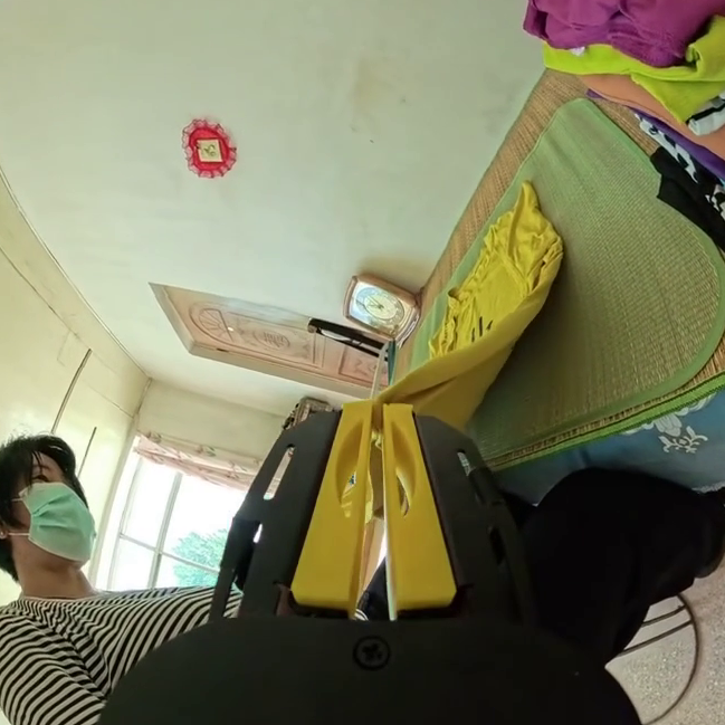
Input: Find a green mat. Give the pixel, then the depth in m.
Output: <616, 280>, 0.3 m
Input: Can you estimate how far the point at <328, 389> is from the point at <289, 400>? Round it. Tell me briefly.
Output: I get 0.6 m.
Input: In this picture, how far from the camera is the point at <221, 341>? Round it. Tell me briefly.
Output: It's roughly 2.5 m from the lens.
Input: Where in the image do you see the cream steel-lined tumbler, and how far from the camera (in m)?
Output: This image doesn't seem to have a cream steel-lined tumbler in it.
